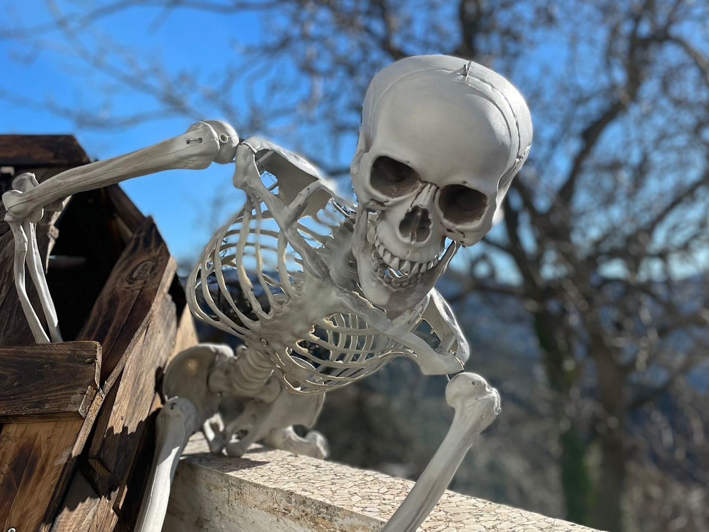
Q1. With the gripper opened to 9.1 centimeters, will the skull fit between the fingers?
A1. No.

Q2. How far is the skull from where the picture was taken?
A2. I'd estimate 94.8 centimeters.

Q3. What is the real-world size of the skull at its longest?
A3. close to 22.3 centimeters

